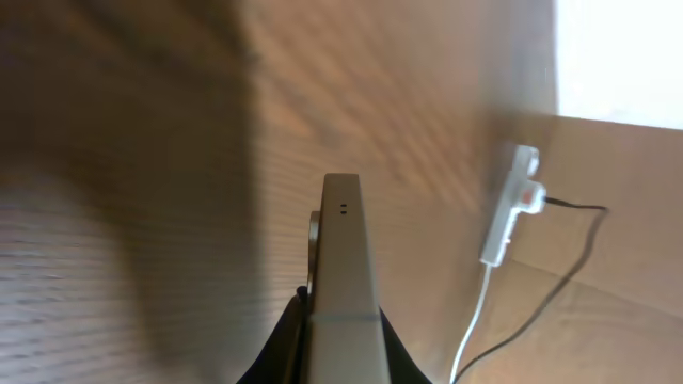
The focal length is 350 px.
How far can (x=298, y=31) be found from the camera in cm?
13.8

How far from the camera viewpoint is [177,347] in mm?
133

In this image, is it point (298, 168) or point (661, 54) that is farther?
point (661, 54)

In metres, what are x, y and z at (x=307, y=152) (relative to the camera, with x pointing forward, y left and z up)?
(0.163, 0.017, 0.019)

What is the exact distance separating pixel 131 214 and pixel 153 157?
0.062 feet

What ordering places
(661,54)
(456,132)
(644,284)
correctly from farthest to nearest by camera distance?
(644,284)
(661,54)
(456,132)

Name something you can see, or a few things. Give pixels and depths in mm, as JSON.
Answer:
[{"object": "socket", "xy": [508, 209], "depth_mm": 561}]

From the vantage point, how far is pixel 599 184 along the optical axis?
0.864 meters

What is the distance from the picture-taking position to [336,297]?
0.074 m

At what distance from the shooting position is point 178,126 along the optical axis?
0.110 meters

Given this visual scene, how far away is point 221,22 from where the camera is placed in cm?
11.2

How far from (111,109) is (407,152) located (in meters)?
0.188

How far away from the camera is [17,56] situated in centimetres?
7.7

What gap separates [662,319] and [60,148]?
106.0cm

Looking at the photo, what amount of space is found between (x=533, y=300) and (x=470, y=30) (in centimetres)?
84.7

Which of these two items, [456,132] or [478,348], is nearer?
[456,132]

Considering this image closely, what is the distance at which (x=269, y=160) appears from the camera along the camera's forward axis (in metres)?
0.145

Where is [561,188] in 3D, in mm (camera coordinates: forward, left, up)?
(909, -575, 11)
